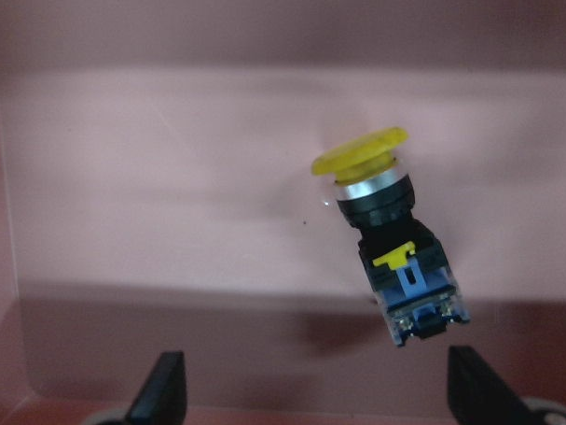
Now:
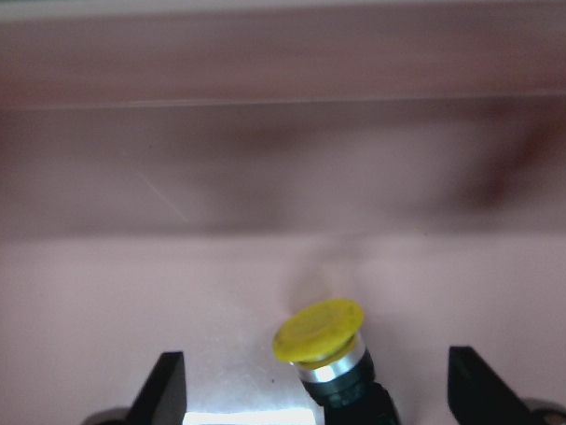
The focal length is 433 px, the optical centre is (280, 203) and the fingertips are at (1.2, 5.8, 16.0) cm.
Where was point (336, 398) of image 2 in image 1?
[376, 214]
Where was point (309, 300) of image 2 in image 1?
[347, 137]
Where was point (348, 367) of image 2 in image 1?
[391, 182]
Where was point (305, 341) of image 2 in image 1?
[349, 151]
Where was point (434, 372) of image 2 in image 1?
[477, 214]
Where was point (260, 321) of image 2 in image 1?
[295, 159]
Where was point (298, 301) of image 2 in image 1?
[335, 138]
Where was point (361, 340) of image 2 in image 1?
[403, 163]
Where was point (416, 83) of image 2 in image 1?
out of view
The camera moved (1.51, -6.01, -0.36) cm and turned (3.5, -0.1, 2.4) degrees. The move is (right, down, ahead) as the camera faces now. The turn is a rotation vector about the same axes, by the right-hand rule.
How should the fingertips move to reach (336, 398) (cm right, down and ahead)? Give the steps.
Same point in image 1: (376, 214)
Lens distortion: small
Corrected for the turn = (376, 214) rotated by (-3.5, 0.1, -2.4) degrees = (378, 236)
Disparity in y = 236 - 398 = -162 px
Pixels from centre = 236 - 203 = 33 px
Depth = (focal length * move down - pixels from centre * move ahead) / disparity = (433 * (-6.01) - 33 * (-0.36)) / (-162) = (-2602.33 - (-11.88)) / (-162) = -2590.45 / (-162) = 16.0 cm
Right of the camera = (x - centre x) * depth / focal length = (336 - 280) * 16.0 / 433 = 2.1 cm
Down from the camera = (y - centre y) * depth / focal length = (398 - 203) * 16.0 / 433 = 7.2 cm
From the fingertips = (right, down, depth) - fingertips = (2.1, 7.2, 16.0) - (1.2, 5.8, 16.0) = (0.9, 1.4, 0.0) cm
Between the fingers? maybe
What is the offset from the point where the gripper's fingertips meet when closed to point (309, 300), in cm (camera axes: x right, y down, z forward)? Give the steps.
Same point in image 1: (347, 137)
Lens distortion: small
Corrected for the turn = (347, 137) rotated by (-3.5, 0.1, -2.4) degrees = (345, 161)
Disparity in y = 161 - 300 = -139 px
Pixels from centre = 161 - 203 = -42 px
Depth = (focal length * move down - pixels from centre * move ahead) / disparity = (433 * (-6.01) - (-42) * (-0.36)) / (-139) = (-2602.33 - 15.12) / (-139) = -2617.45 / (-139) = 18.8 cm
Right of the camera = (x - centre x) * depth / focal length = (309 - 280) * 18.8 / 433 = 1.3 cm
Down from the camera = (y - centre y) * depth / focal length = (300 - 203) * 18.8 / 433 = 4.2 cm
From the fingertips = (right, down, depth) - fingertips = (1.3, 4.2, 18.8) - (1.2, 5.8, 16.0) = (0.1, -1.6, 2.8) cm
Between the fingers? no
